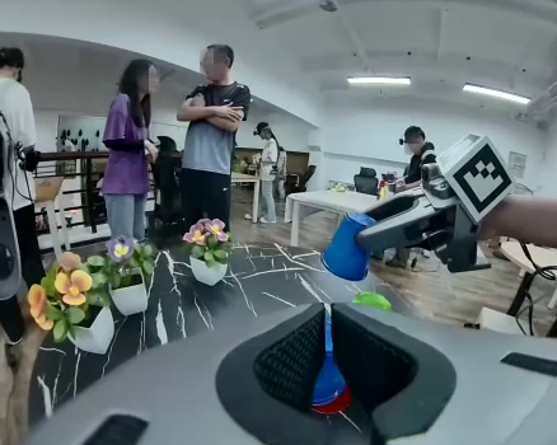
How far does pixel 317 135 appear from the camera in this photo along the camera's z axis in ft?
15.878

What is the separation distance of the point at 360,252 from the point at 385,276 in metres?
1.986

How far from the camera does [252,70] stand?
2836 mm

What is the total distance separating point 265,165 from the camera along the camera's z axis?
2982mm

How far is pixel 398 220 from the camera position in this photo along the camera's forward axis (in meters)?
0.183

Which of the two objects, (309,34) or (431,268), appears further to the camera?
(309,34)

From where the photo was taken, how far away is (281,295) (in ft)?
1.473

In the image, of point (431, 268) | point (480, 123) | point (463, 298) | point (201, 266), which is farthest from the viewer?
point (480, 123)

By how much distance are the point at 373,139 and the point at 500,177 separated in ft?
15.687

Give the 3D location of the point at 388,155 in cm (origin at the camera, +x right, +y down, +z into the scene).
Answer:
(251.3, -157.4, 381.5)

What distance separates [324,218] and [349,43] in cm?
347.6

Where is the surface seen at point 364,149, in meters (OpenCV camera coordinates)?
(2.034, -1.798, 4.139)

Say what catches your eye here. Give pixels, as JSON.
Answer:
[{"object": "red cup", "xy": [331, 407]}]

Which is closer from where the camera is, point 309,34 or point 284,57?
point 309,34

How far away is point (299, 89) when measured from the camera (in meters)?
3.829

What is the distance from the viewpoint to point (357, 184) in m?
2.897

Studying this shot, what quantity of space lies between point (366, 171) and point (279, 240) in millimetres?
1877

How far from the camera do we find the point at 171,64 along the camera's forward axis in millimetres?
1976
